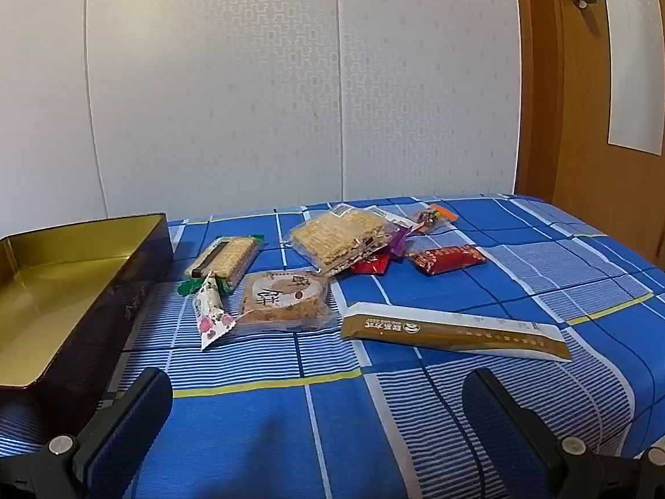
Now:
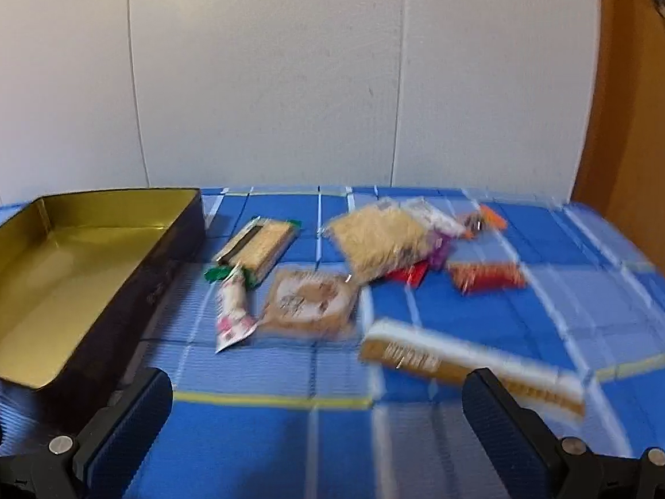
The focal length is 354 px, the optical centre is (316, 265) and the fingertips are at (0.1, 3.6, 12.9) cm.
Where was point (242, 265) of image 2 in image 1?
[213, 274]
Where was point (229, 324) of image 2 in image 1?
[210, 323]
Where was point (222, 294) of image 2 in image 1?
[198, 299]
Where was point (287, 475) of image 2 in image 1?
[292, 450]
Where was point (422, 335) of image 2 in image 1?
[397, 309]
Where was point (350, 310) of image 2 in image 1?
[324, 297]
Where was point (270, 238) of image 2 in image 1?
[237, 251]
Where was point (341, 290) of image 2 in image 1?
[313, 280]
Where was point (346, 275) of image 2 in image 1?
[315, 270]
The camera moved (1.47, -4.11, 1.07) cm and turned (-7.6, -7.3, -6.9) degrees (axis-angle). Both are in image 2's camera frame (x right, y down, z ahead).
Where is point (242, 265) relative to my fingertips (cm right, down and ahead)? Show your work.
Match in image 1: (213, 274)
Lens distortion: small
Without the rotation = (213, 274) rotated by (7.6, 7.3, 6.9) degrees = (262, 218)
Parallax in y = 218 − 265 = -47 px
Pixels from centre = 218 − 265 = -47 px
Depth = (focal length × move down − pixels from centre × move ahead) / parallax = (354 × (-4.11) − (-47) × 1.07) / (-47) = (-1454.94 − (-50.29)) / (-47) = -1404.65 / (-47) = 29.9 cm
Right of the camera ≈ -6.4 cm
Down from the camera ≈ 0.0 cm
Offset = (right, down, depth) − fingertips = (-6.4, 0.0, 29.9) − (0.1, 3.6, 12.9) = (-6.5, -3.6, 17.0) cm
Would closing now pinch that exact spot? no
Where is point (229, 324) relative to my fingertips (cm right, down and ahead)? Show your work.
Match in image 1: (210, 323)
Lens distortion: small
Without the rotation = (210, 323) rotated by (7.6, 7.3, 6.9) degrees = (255, 265)
Parallax in y = 265 − 324 = -59 px
Pixels from centre = 265 − 265 = 0 px
Depth = (focal length × move down − pixels from centre × move ahead) / parallax = (354 × (-4.11) − 0 × 1.07) / (-59) = (-1454.94 − 0) / (-59) = -1454.94 / (-59) = 24.7 cm
Right of the camera ≈ -6.2 cm
Down from the camera ≈ 4.3 cm
Offset = (right, down, depth) − fingertips = (-6.2, 4.3, 24.7) − (0.1, 3.6, 12.9) = (-6.3, 0.7, 11.8) cm
Would closing now pinch that exact spot? no
